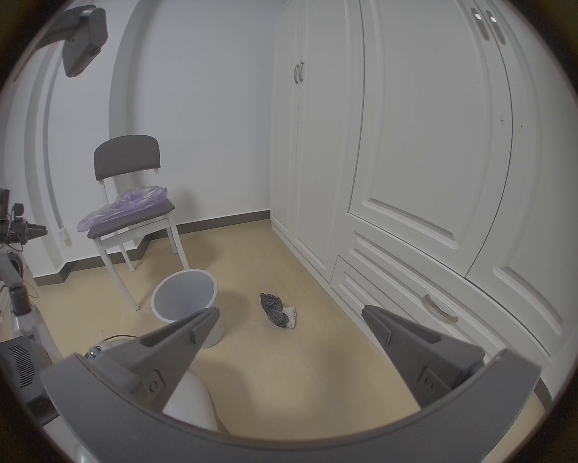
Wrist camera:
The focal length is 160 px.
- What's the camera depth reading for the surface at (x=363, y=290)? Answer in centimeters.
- about 51.9 centimeters
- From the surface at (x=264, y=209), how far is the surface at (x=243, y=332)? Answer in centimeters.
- about 111.7 centimeters
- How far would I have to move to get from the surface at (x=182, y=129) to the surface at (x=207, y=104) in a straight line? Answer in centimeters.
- about 25.6 centimeters
